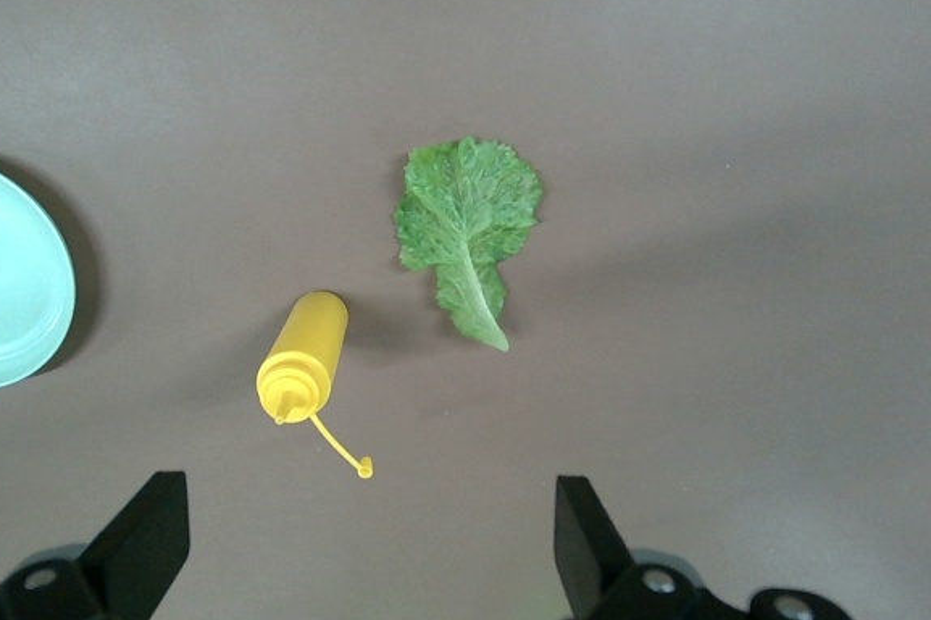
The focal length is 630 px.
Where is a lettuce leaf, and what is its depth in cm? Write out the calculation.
Pixel: (465, 225)
Endpoints: (444, 309), (482, 139)
Apparent span = √((482 - 444)² + (309 - 139)²) = 174 px
Actual span ≈ 14.2 cm
Depth = focal length · actual span / apparent span = 630 · 14.2 / 174 = 51.4 cm
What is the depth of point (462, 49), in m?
0.480
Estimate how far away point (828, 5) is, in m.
0.475
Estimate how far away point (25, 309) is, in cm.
52.0
